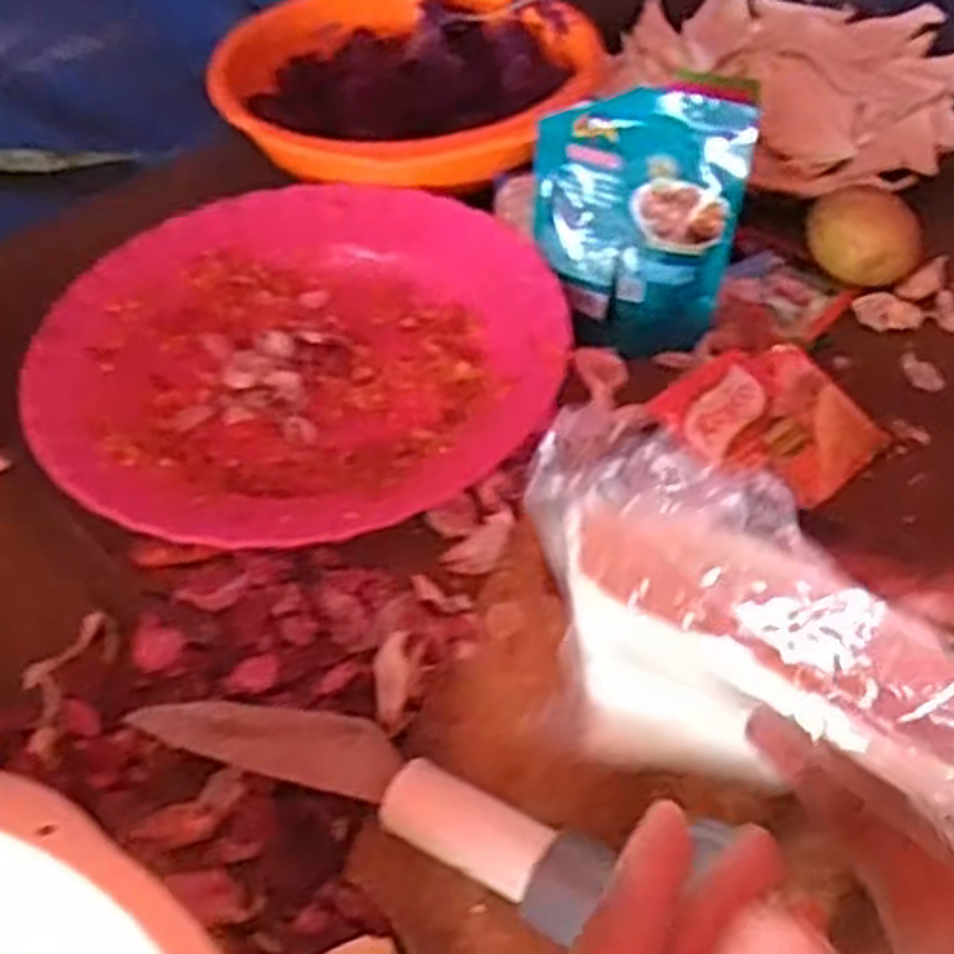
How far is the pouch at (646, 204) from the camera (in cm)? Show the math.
Endpoints: (646, 87), (646, 357)
Real size ≈ 11.6 cm
Size in pixels = 357 - 87 = 270 px
Focal length ≈ 1130 px
Distance = focal length * real size / size in pixels = 1130 * 11.6 / 270 = 48.5 cm
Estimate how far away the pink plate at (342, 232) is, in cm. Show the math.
Endpoints: (17, 380), (571, 352)
Real size ≈ 23.7 cm
Size in pixels = sqrt((571 - 17)^2 + (380 - 352)^2) = 555 px
Distance = focal length * real size / size in pixels = 1130 * 23.7 / 555 = 48.3 cm
